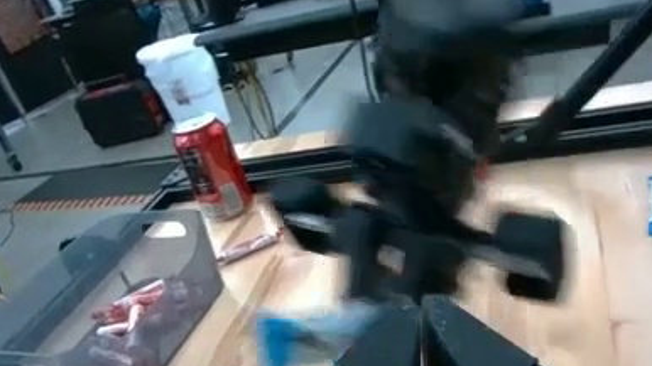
[request] What's the minimum gripper opening that fits around the soda can at column 213, row 167? Roughly is fine. Tell me briefly.
[reply] Looks like 62 mm.
[request] I'd like the real length of the soda can at column 213, row 167, please. Roughly is fine. Tell me briefly.
[reply] That's around 127 mm.
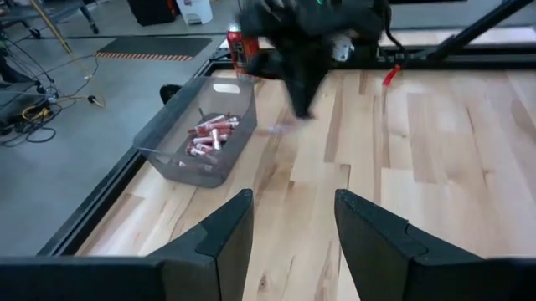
[request] What's the minimum gripper opening that fits around the bin at column 211, row 96? Roughly is fine. Tell me briefly.
[reply] Looks like 218 mm.
